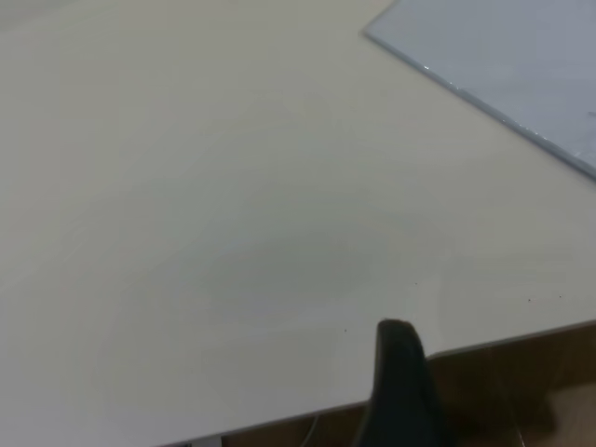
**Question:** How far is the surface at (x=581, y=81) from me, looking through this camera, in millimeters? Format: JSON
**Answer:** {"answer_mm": 577}

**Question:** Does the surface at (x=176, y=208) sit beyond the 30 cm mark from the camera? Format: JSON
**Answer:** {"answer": true}

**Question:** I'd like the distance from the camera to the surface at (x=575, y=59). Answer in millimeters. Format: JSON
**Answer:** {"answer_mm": 590}

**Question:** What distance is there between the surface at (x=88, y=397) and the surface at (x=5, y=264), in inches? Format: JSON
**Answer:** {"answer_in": 5.8}

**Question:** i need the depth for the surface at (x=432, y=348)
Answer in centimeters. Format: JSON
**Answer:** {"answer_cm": 46.1}

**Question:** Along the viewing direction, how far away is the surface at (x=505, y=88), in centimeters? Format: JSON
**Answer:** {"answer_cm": 57.3}

